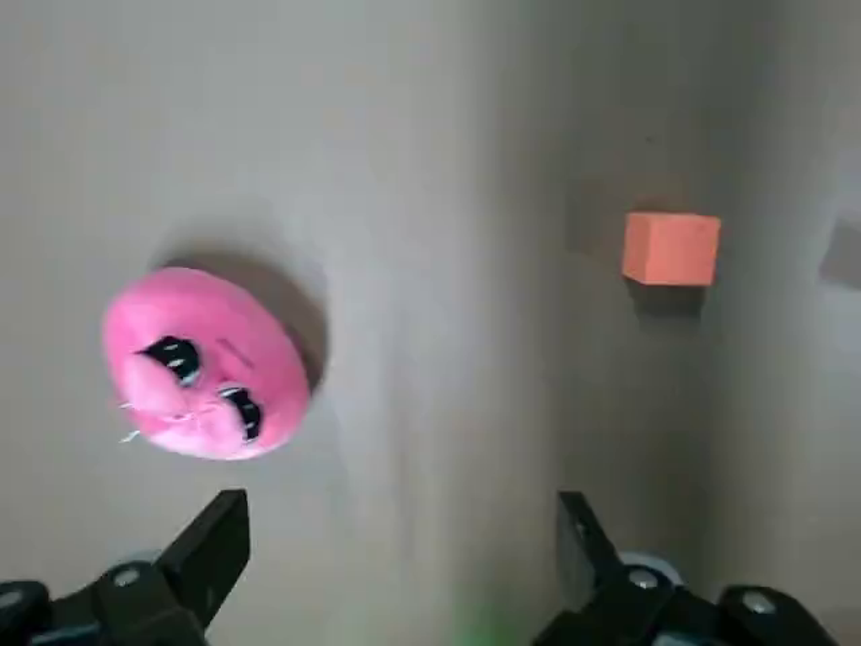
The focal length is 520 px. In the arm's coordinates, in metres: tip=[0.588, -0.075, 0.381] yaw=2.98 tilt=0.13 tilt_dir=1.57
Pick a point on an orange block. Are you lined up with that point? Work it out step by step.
Orange block: at (670, 248)
Spot straight below the gripper: (422, 283)
Offset right in the image ~ 0.224 m
Offset up in the image ~ 0.039 m
Image right, in the arm's axes = (cos(yaw), sin(yaw)) = (cos(2.98), sin(2.98)) = (-0.987, 0.161)
Image up, in the arm's axes = (-sin(yaw), cos(yaw)) = (-0.161, -0.987)
Move = offset right * image right + offset up * image up = 0.224 * (-0.987, 0.161) + 0.039 * (-0.161, -0.987) = (-0.227, -0.002) m
New position = tip + move = (0.588, -0.075) + (-0.227, -0.002) = (0.361, -0.077) m
Distance to move = sqrt((-0.227)**2 + (-0.002)**2) = 0.227 m
Lined up (within 0.02 m)? 0.227 >= 0.02, so no
